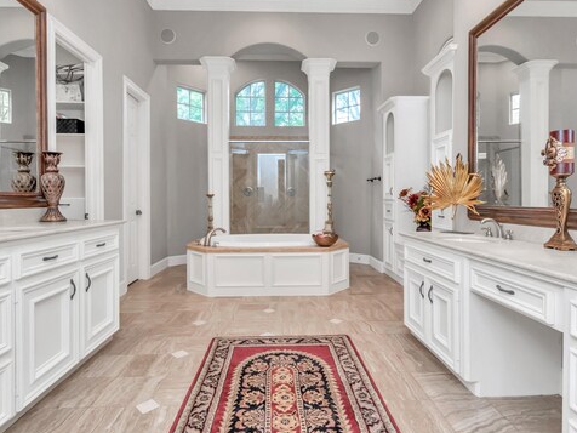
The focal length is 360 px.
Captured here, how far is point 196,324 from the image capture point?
298 centimetres

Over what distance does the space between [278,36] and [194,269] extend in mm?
3148

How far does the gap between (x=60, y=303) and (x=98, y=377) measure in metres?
0.53

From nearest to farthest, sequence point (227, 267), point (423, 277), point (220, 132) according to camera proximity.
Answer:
1. point (423, 277)
2. point (227, 267)
3. point (220, 132)

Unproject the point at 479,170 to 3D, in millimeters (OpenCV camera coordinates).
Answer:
(1407, -342, 2619)

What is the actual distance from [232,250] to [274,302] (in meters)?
0.71

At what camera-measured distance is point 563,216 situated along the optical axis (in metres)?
1.72

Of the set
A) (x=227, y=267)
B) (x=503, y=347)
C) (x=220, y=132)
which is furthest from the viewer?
(x=220, y=132)

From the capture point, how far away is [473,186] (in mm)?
2472

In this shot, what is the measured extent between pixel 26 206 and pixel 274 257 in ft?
7.26

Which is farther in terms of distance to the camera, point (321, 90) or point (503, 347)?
point (321, 90)

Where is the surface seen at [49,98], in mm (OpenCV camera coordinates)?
(-1680, -828, 2476)

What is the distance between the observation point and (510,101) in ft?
7.38

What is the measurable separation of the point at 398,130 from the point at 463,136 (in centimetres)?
143

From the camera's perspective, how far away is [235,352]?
2447 mm

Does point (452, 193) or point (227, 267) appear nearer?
point (452, 193)

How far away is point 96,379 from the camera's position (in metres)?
2.09

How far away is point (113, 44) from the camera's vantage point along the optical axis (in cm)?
346

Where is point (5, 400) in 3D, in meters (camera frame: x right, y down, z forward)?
(-1.17, 0.76, 1.51)

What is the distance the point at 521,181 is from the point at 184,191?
15.2 ft

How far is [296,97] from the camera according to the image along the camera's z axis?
6159mm

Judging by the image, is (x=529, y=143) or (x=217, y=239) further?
(x=217, y=239)

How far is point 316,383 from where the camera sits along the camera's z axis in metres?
2.04
